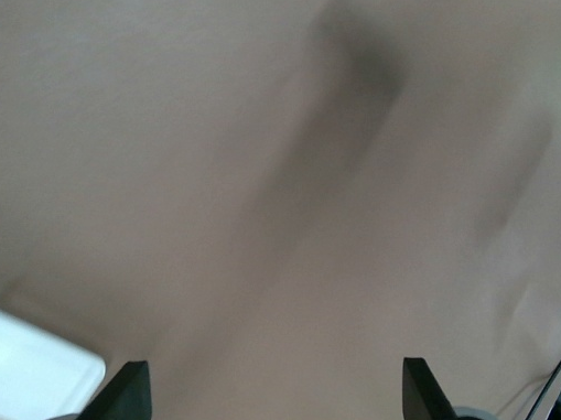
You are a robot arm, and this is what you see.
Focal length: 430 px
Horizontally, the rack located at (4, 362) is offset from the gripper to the left.
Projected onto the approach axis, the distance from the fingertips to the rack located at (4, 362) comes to 15 cm.
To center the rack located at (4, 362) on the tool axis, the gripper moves 22 cm left and 7 cm down.
